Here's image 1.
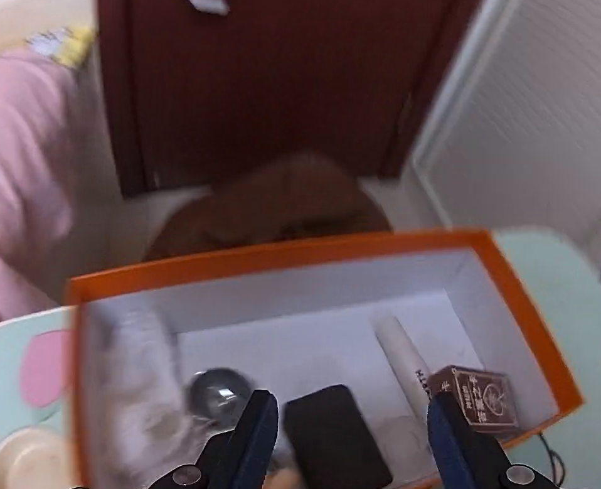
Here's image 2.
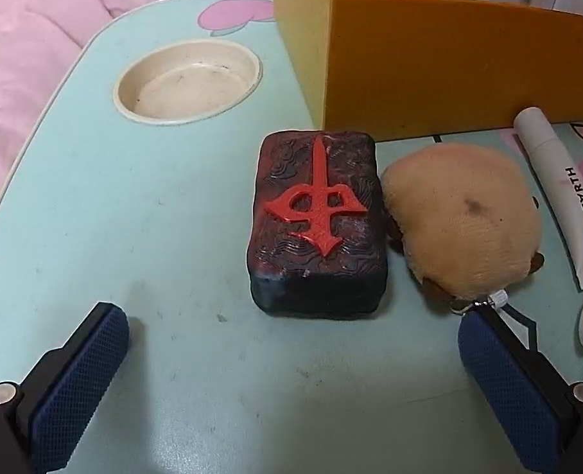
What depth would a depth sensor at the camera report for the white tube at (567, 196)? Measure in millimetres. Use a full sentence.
The distance from the camera to the white tube at (567, 196) is 128 mm.
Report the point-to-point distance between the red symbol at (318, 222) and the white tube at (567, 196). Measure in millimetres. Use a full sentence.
The vector from the red symbol at (318, 222) to the white tube at (567, 196) has a length of 106 mm.
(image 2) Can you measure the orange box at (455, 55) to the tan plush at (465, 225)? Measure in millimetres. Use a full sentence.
The 3D distance between the orange box at (455, 55) and the tan plush at (465, 225) comes to 73 mm.
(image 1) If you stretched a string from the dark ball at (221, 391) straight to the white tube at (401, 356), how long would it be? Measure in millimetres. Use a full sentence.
Going straight from the dark ball at (221, 391) to the white tube at (401, 356) covers 111 mm.
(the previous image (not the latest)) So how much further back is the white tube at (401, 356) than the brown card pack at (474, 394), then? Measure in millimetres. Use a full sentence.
The front-to-back separation from the brown card pack at (474, 394) back to the white tube at (401, 356) is 39 mm.
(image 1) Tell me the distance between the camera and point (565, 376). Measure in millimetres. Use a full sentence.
From where the picture was taken, point (565, 376) is about 160 mm away.
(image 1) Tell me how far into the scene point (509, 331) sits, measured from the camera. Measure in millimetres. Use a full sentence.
The distance from the camera to point (509, 331) comes out to 206 mm.
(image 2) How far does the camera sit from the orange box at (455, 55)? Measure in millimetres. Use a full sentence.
The photo places the orange box at (455, 55) at a depth of 130 mm.
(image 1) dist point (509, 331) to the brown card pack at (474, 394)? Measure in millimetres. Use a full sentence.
The distance separating point (509, 331) and the brown card pack at (474, 394) is roughly 51 mm.
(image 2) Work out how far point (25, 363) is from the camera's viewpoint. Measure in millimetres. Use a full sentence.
The z-distance from the camera to point (25, 363) is 105 mm.
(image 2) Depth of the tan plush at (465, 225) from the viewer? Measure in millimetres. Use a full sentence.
Looking through the camera, the tan plush at (465, 225) is about 102 mm away.
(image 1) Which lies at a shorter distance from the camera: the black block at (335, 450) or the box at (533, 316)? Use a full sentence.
When the black block at (335, 450) and the box at (533, 316) are compared by distance to the camera, the closer is the black block.
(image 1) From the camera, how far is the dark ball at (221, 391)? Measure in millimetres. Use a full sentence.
Measured from the camera, the dark ball at (221, 391) is 179 mm away.
